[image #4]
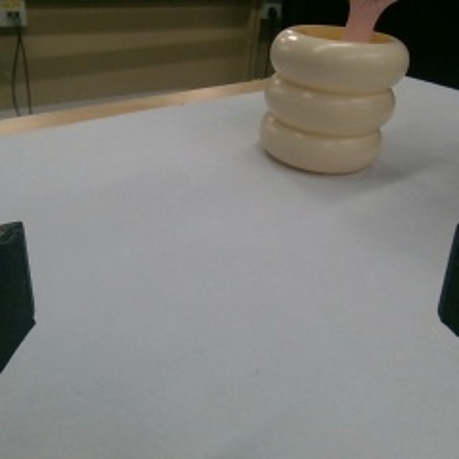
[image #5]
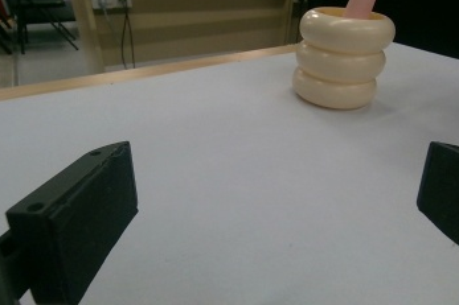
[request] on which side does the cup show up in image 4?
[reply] right
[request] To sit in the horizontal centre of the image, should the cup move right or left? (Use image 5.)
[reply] left
